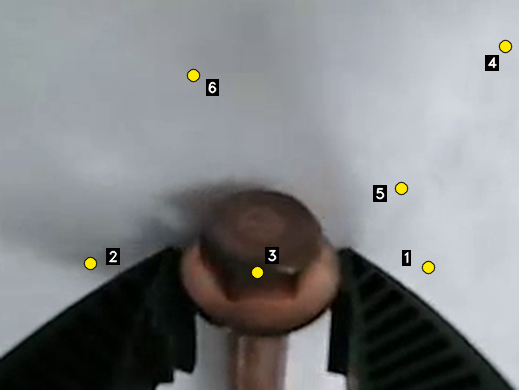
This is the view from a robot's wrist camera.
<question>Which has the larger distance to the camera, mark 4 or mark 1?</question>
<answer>mark 1</answer>
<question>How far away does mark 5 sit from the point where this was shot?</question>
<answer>approximately 5.2 in</answer>
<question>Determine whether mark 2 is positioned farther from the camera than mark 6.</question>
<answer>yes</answer>
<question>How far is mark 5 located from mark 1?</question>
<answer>approximately 0.7 in</answer>
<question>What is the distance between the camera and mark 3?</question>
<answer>approximately 4.8 in</answer>
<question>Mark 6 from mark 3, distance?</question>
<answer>approximately 1.2 in</answer>
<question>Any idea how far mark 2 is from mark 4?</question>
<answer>approximately 3.0 in</answer>
